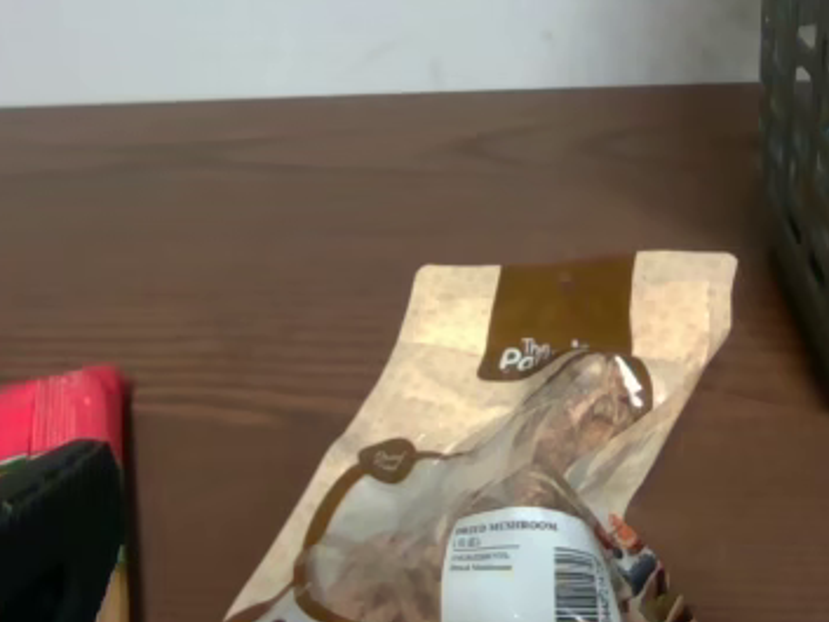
### Tool tip moves 4 cm along its heading. Still short of the barcode label @ <578, 595> afterwards?
(A) No
(B) Yes
(B)

### How far must the end effector move forward until its tips are level with the brown packet @ <506, 435>?
(A) 58.5 cm
(B) 15.1 cm
(C) 29.7 cm
(B)

### To grab the barcode label @ <578, 595>, do I steer left or right?
(A) right
(B) left
(A)

